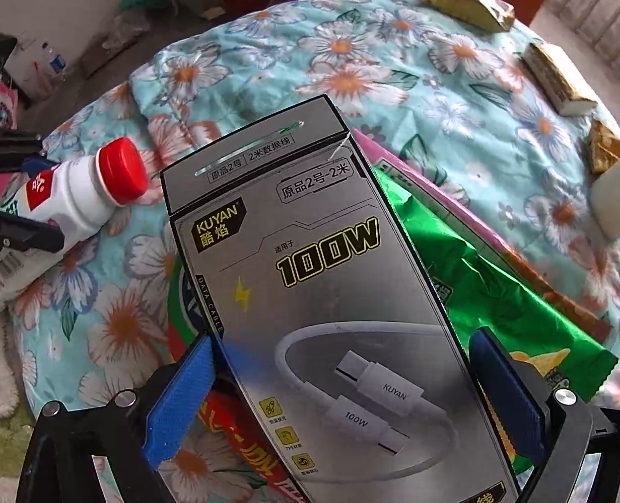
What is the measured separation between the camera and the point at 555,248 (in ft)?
0.404

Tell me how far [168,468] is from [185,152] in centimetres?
16.5

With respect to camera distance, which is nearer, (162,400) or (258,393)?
(162,400)

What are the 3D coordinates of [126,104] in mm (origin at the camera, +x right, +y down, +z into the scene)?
(-131, -99, 170)

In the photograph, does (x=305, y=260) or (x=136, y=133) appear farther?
(x=136, y=133)

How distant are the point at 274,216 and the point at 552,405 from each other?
95 mm

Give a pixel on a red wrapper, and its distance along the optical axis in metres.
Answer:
[249, 451], 0.098 metres

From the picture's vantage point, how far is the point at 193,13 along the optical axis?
90.9 cm

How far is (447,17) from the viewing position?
169 mm

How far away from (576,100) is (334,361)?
0.232 metres

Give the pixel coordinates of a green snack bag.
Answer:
[481,290]

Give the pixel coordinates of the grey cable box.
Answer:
[335,321]

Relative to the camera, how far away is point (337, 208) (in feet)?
0.297

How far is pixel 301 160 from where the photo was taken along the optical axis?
0.306 feet

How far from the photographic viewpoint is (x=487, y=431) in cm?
7.4

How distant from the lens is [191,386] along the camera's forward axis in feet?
0.263

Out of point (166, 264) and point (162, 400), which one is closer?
point (162, 400)

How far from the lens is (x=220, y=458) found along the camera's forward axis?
0.385 feet

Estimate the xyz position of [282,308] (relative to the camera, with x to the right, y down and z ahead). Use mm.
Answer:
(-8, 17, 91)

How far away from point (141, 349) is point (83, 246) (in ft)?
0.235
